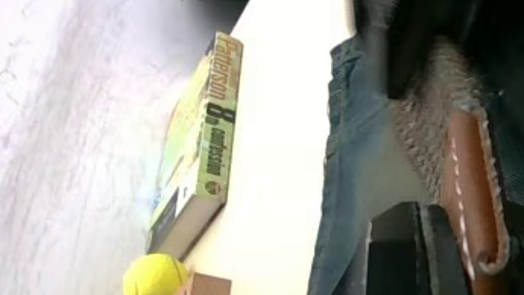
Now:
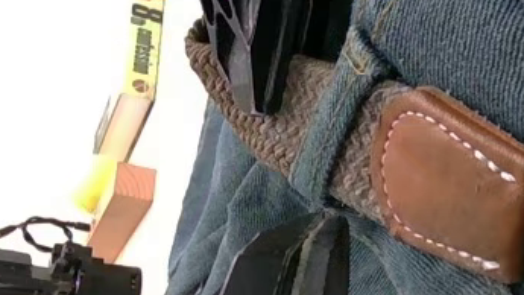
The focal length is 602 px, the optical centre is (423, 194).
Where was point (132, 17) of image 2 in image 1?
[207, 116]
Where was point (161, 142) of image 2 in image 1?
[238, 252]
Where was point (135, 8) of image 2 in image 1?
[210, 107]
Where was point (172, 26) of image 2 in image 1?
[250, 130]
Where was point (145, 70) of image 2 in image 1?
[217, 172]
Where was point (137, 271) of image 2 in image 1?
out of view
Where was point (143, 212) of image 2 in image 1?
out of view
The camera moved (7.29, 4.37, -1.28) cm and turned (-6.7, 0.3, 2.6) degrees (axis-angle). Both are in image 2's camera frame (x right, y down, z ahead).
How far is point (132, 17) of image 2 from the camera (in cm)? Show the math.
In image 1: (207, 116)
Lens distortion: small
With the camera's turn undone = (207, 116) rotated by (6.7, -0.3, -2.6) degrees = (194, 53)
Shift in x = 194 - 132 = 62 px
Pixels from centre = 194 - 423 = -229 px
Depth = (focal length · move right - pixels from centre · move ahead) / shift = (602 · 7.29 - (-229) · (-1.28)) / 62 = (4388.58 - 293.12) / 62 = 4095.46 / 62 = 66.1 cm
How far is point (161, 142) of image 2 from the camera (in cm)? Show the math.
In image 1: (238, 252)
Lens distortion: small
With the camera's turn undone = (238, 252) rotated by (6.7, -0.3, -2.6) degrees = (237, 190)
Shift in x = 237 - 161 = 76 px
Pixels from centre = 237 - 423 = -186 px
Depth = (focal length · move right - pixels from centre · move ahead) / shift = (602 · 7.29 - (-186) · (-1.28)) / 76 = (4388.58 - 238.08) / 76 = 4150.5 / 76 = 54.6 cm
